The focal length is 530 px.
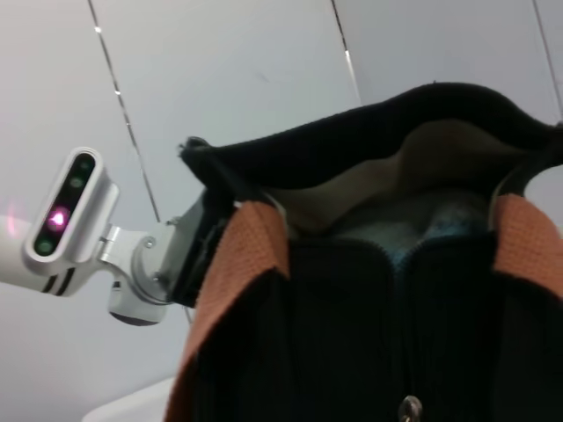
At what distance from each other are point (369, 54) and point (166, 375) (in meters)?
0.647

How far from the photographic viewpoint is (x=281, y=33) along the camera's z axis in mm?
958

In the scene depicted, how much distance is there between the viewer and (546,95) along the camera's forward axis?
0.653 meters

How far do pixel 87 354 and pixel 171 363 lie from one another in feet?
0.428

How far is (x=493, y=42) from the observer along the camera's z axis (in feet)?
2.301

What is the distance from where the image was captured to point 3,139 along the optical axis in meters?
0.804

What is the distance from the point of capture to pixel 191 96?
2.958 ft

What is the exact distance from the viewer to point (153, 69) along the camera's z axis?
881 millimetres

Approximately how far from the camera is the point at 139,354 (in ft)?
2.828

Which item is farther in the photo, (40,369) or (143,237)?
(40,369)

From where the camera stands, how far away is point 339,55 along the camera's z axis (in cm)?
99.5

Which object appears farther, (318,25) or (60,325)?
(318,25)

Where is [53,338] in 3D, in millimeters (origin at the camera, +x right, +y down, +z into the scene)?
(-357, 193, 820)

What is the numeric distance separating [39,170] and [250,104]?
357mm

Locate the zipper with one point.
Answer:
[398,326]

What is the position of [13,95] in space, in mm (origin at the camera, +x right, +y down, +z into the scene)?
(-412, -176, 810)

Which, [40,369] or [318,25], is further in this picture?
[318,25]

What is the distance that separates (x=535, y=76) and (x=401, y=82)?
25.8cm
